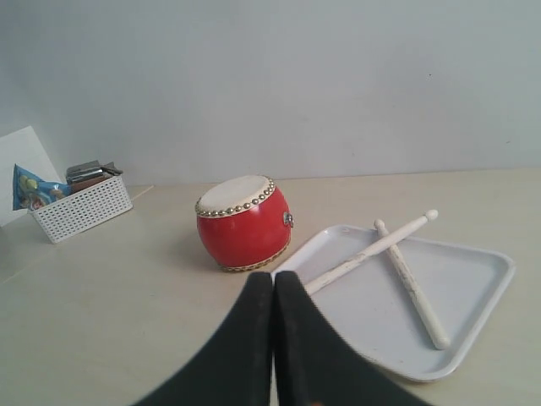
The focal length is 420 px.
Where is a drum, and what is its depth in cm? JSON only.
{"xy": [243, 223], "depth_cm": 57.8}
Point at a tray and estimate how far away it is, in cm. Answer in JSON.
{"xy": [473, 330], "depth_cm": 38.4}
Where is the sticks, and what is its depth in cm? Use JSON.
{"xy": [372, 250], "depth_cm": 52.2}
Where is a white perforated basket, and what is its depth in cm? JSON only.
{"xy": [84, 210], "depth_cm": 101.1}
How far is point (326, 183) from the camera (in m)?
0.822
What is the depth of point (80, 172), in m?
1.079
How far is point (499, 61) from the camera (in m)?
0.583
